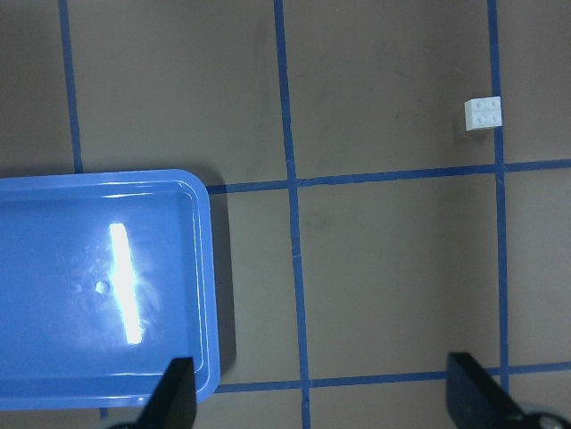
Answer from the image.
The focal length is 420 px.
The Euclidean distance from the gripper fingertips to the blue tray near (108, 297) is 398 millimetres.
